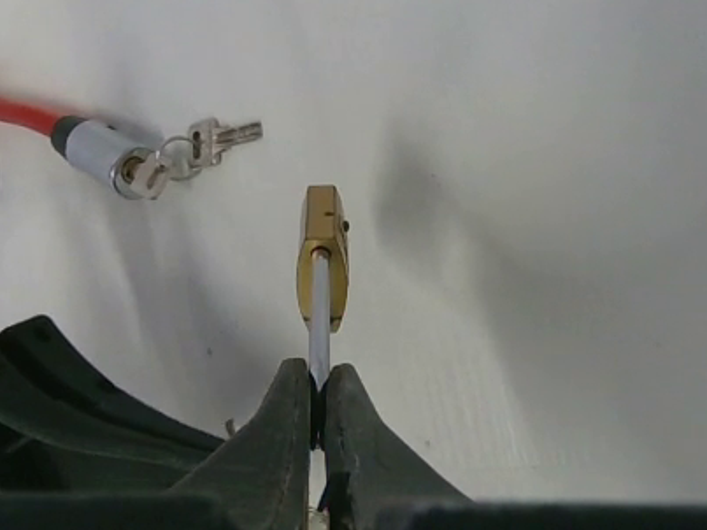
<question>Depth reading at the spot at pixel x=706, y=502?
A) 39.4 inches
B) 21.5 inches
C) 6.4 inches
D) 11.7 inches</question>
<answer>C)</answer>
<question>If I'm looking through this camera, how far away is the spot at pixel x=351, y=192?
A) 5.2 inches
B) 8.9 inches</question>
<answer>B)</answer>
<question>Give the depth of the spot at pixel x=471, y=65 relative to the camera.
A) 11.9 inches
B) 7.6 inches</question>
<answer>B)</answer>
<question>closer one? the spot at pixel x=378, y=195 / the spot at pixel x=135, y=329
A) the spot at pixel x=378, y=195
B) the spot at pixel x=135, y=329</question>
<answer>A)</answer>
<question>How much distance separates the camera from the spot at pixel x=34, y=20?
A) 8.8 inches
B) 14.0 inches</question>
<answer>B)</answer>
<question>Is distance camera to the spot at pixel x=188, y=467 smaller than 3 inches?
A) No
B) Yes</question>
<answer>A)</answer>
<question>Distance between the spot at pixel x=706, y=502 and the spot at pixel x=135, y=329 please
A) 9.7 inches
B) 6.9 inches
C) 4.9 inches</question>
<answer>A)</answer>
